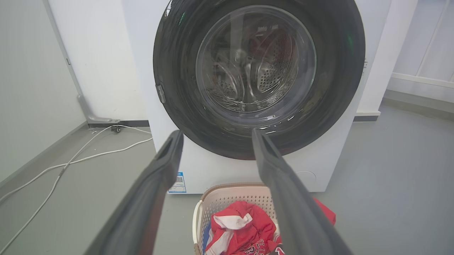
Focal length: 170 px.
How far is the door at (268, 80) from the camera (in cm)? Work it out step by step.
True span ≈ 48.7 cm
Opposite edges: (155, 80), (358, 80)
Span in pixels = 358 − 155 = 203 px
Distance from the camera = focal length × true span ÷ span in pixels = 170 × 48.7 ÷ 203 = 40.8 cm
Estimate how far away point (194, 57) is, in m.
0.428
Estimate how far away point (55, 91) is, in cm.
91.8
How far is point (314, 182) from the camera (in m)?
0.633
